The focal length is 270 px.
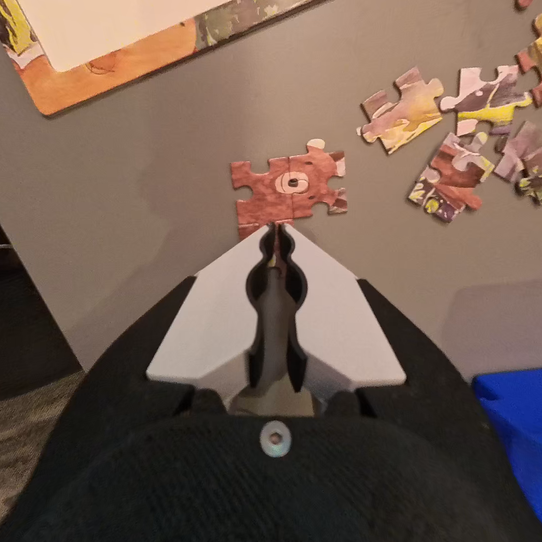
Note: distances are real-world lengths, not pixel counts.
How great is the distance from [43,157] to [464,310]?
0.260 meters

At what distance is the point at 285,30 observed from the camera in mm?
128

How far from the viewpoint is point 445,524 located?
0.141 ft

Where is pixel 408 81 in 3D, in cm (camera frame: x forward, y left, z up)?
(13.5, -7.3, 10.1)

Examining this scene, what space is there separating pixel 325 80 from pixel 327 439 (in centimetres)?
15.6

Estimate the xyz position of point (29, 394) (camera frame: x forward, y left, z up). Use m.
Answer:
(0.964, 0.800, -0.405)

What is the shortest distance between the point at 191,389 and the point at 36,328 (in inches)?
9.25

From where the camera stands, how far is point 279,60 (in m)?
0.132

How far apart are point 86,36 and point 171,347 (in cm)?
15.8

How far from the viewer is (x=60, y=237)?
15.3 cm

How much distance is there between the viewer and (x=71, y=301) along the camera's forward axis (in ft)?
0.538

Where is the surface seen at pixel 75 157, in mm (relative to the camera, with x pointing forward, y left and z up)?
(142, 103, 60)

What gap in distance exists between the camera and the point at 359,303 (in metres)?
0.085

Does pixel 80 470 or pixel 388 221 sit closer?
pixel 80 470

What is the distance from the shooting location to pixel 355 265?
164mm

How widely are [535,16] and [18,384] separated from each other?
17.00 inches

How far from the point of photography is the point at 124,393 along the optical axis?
6.4 centimetres

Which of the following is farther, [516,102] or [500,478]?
[516,102]

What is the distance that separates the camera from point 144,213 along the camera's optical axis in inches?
5.96

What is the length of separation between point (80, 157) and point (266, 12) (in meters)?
0.120
